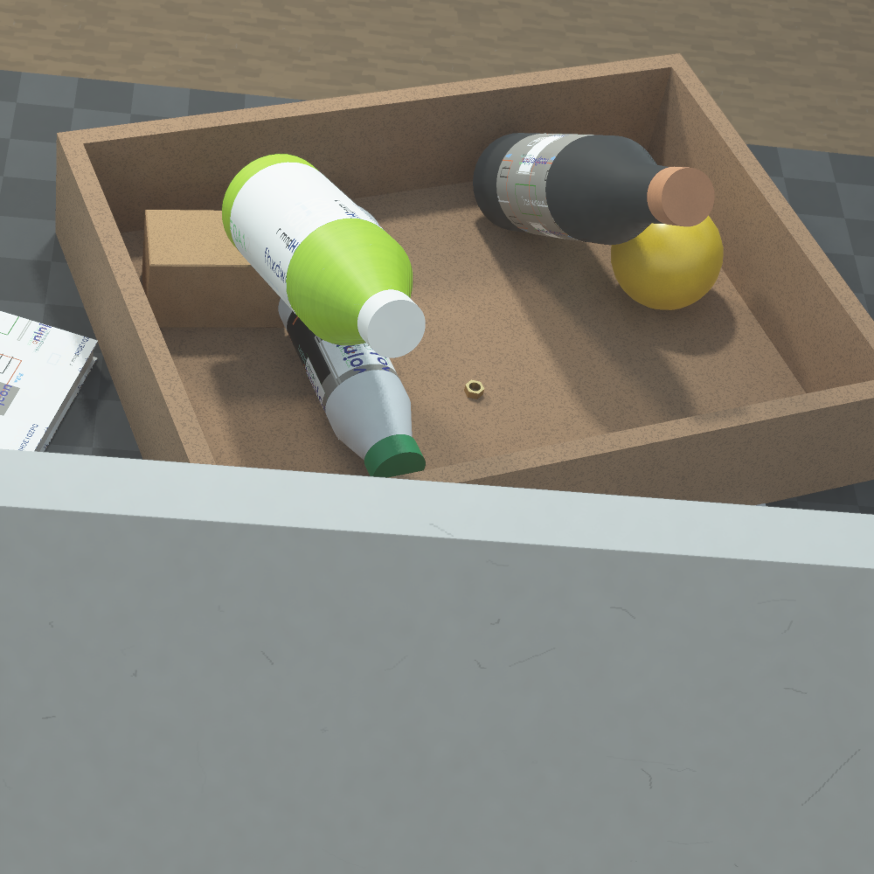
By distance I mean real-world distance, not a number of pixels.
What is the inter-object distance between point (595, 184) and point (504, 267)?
14.9 centimetres

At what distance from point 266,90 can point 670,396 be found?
4.069ft

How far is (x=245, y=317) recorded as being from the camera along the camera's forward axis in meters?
1.138

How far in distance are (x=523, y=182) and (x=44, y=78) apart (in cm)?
33.5

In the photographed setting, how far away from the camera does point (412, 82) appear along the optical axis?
7.694ft

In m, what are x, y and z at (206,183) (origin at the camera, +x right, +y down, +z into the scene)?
(-0.136, -0.150, 1.179)

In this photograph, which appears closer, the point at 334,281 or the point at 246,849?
the point at 246,849

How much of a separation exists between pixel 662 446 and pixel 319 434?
0.192 meters

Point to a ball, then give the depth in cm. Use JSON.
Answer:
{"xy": [669, 264], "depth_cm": 116.1}

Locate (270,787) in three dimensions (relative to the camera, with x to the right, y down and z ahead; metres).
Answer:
(-0.052, 0.111, 0.631)

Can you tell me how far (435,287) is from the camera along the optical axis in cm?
119.2

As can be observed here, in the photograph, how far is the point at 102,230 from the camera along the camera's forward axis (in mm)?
1077

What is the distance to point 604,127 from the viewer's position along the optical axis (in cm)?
127.2

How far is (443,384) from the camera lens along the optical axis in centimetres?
113.8

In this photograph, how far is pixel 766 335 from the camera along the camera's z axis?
1.207 meters

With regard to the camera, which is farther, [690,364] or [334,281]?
[690,364]

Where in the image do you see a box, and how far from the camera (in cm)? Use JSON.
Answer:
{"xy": [202, 274], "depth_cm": 110.9}

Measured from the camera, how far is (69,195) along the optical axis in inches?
44.24

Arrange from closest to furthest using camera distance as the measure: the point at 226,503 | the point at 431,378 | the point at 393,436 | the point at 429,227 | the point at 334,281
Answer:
the point at 226,503 < the point at 334,281 < the point at 393,436 < the point at 431,378 < the point at 429,227
